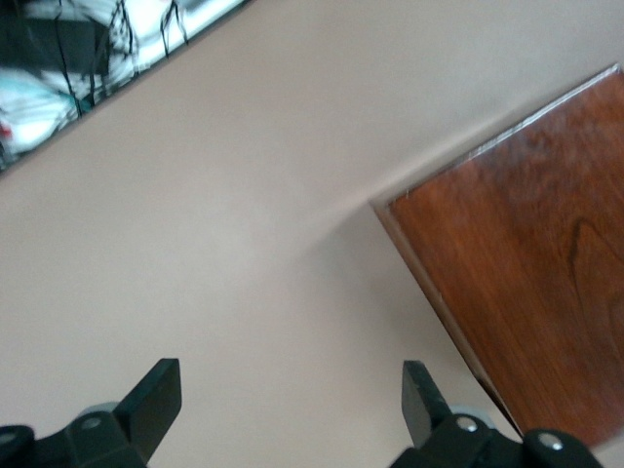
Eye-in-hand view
Question: For this image, determine the depth of the spot at (36, 446). Answer in millimeters.
Answer: 102

Question: How much distance separates the camera from the spot at (424, 246)? Answer in millimeters.
Answer: 388

Question: From the camera, how far is the spot at (253, 193)? Answer in millimeters.
Answer: 606

Question: For this image, is the camera closer to the spot at (289, 324) or not, when compared with the spot at (472, 331)?
Answer: No.

Question: I need to know if the spot at (200, 56) is closer than 400 mm to the camera.
Answer: No.

